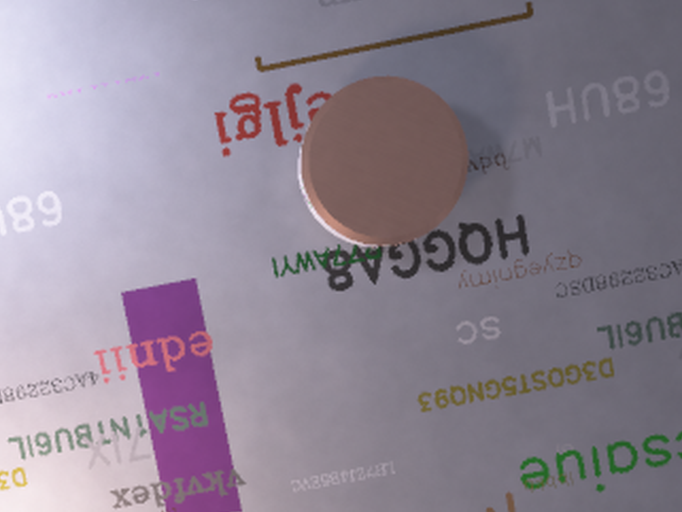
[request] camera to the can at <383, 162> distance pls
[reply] About 41.9 centimeters from the camera.
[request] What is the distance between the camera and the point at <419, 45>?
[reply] Maybe 45.7 centimeters.
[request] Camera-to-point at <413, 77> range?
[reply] Its depth is about 45.6 centimeters.
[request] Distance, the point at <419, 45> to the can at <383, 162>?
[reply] About 7.8 centimeters apart.
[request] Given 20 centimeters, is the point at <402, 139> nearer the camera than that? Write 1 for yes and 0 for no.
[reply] 0
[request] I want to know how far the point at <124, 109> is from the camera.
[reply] I'd estimate 44.1 centimeters.
